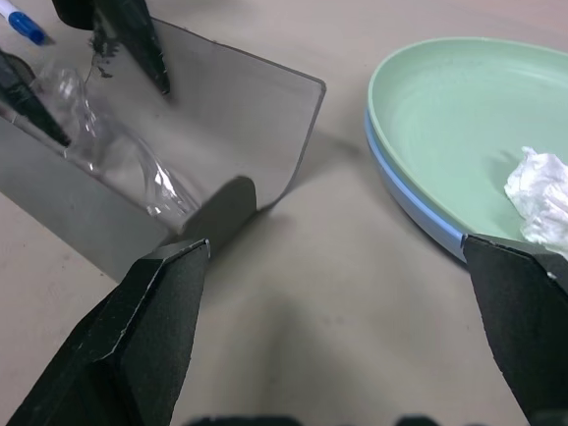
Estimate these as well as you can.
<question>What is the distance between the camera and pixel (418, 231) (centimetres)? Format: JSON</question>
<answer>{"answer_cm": 16.8}</answer>
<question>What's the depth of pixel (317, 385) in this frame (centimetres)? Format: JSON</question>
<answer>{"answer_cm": 12.1}</answer>
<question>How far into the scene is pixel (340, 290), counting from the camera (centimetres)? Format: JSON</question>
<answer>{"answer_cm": 14.5}</answer>
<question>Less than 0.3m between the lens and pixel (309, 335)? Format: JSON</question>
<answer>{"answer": true}</answer>
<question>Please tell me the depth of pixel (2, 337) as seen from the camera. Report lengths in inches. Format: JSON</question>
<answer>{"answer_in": 5.0}</answer>
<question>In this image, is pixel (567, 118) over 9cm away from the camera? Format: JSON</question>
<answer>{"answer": true}</answer>
